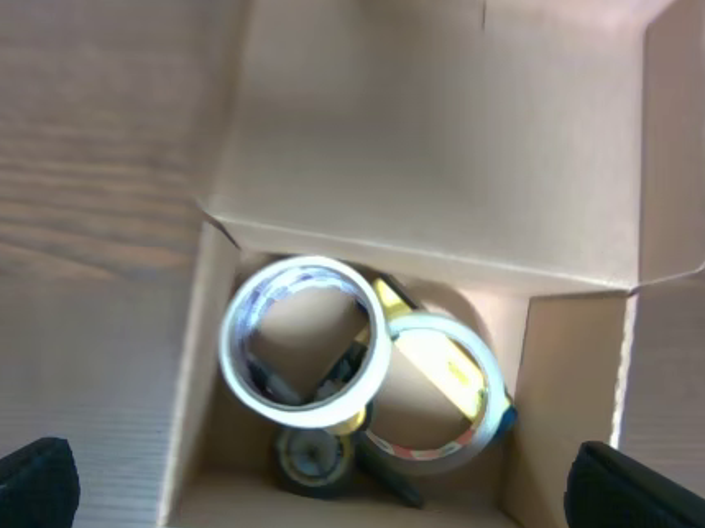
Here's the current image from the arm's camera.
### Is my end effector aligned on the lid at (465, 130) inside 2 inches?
no

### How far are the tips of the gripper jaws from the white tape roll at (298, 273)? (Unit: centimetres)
approx. 21.5 centimetres

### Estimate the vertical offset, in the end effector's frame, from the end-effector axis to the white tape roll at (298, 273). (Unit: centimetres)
down by 5.9 centimetres

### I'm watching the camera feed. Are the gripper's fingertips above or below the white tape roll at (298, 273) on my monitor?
below

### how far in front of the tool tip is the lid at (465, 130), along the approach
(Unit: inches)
approx. 6.9 inches

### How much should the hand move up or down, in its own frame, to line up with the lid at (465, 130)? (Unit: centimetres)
up by 2.7 centimetres

